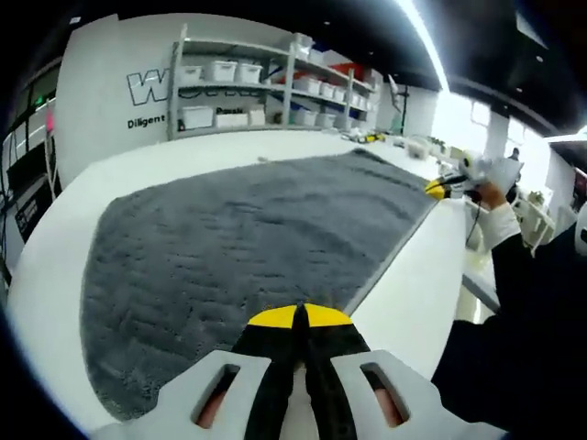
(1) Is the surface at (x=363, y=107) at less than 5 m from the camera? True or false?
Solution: True.
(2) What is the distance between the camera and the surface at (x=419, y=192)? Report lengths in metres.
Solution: 0.375 m.
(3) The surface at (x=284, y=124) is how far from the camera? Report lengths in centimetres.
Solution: 247.1 cm.
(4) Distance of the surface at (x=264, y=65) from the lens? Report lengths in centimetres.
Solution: 231.8 cm.
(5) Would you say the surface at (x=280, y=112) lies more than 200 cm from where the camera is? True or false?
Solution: True.
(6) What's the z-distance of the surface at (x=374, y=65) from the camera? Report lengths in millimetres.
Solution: 3512 mm.
